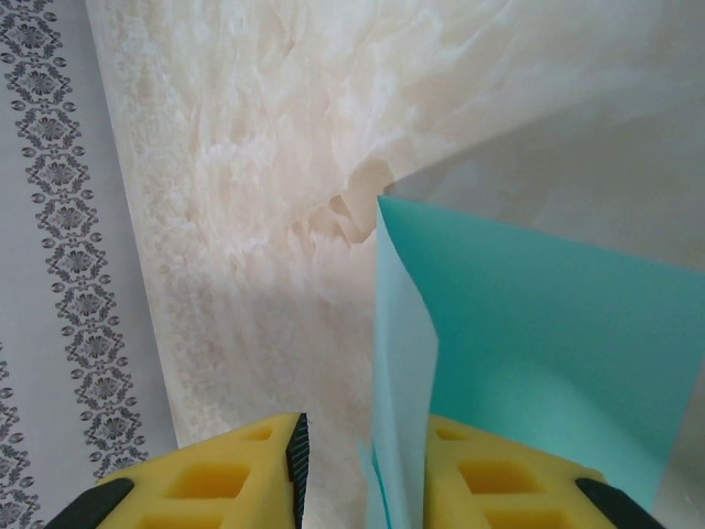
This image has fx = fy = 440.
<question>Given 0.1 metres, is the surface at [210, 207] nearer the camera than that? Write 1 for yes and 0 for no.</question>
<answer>0</answer>
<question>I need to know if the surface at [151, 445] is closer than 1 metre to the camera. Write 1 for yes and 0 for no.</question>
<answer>1</answer>
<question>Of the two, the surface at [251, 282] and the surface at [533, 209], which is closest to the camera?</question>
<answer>That's the surface at [533, 209].</answer>
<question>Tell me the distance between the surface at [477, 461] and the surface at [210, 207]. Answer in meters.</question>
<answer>~0.26 metres</answer>
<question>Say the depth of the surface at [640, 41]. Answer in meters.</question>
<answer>0.08 metres.</answer>
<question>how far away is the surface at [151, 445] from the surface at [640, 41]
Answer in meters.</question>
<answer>I get 0.71 metres.</answer>
